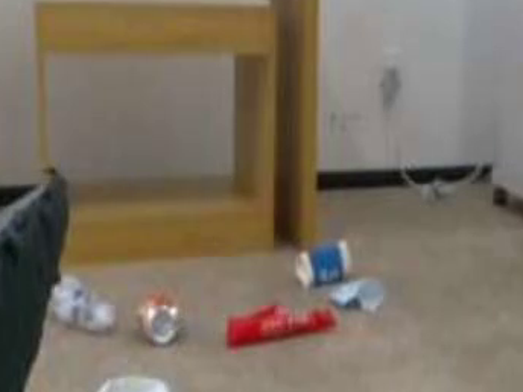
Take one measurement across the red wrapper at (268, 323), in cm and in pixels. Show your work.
True span ≈ 21.8 cm
Endpoints: (226, 332), (334, 311)
Span in the image = √((334 − 226)² + (332 − 311)²) = 110 px
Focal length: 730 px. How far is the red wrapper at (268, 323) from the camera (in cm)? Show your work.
Distance = focal length × true span / span in the image = 730 × 21.8 / 110 = 144.7 cm
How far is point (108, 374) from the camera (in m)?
1.246
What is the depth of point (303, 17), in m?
1.810
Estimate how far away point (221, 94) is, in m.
2.380
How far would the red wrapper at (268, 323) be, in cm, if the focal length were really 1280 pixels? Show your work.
Distance = focal length × true span / span in the image = 1280 × 21.8 / 110 = 253.7 cm
